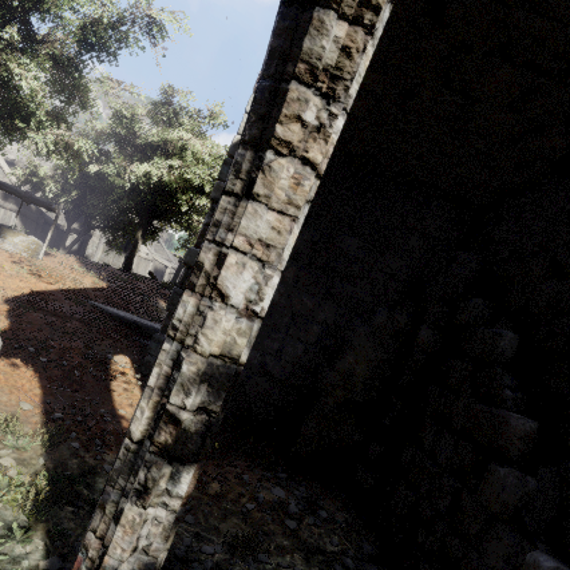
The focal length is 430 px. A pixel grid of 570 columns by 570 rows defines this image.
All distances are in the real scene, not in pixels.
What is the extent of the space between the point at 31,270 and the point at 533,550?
10161 mm

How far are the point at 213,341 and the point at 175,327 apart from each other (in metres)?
0.30

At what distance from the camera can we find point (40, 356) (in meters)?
6.08

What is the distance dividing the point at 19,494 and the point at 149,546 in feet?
5.49

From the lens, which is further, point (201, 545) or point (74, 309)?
point (74, 309)

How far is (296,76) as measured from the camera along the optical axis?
7.96 feet

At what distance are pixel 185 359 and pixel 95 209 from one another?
22.0m

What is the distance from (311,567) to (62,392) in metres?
3.83

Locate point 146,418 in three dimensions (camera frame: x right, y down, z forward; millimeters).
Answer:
(-893, 856, 2576)

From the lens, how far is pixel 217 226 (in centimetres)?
274

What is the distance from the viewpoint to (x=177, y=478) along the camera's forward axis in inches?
101

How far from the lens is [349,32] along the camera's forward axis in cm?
239

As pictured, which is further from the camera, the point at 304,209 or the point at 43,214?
the point at 43,214

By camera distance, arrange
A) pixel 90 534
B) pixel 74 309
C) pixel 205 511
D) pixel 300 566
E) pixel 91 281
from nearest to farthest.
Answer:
pixel 90 534, pixel 300 566, pixel 205 511, pixel 74 309, pixel 91 281

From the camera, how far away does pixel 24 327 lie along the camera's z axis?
6.69 meters

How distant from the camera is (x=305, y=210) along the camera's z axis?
289 cm

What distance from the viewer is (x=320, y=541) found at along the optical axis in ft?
15.6

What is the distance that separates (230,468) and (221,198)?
403cm

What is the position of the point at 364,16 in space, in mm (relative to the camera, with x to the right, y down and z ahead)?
(369, -1319, 2348)

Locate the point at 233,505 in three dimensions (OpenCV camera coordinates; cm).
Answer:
(-62, 261, 479)

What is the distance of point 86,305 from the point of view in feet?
29.6

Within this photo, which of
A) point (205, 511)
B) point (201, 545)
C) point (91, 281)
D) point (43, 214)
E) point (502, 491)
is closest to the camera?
point (502, 491)

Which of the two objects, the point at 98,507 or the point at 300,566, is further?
the point at 300,566
